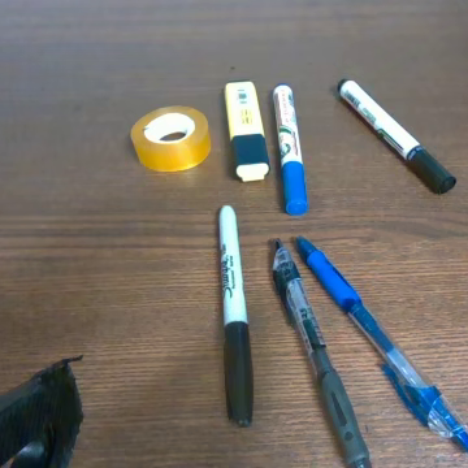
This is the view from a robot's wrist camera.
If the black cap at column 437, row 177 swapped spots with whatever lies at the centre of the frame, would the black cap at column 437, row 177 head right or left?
Left
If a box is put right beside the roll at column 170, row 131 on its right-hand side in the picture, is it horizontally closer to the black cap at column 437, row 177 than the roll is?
Yes
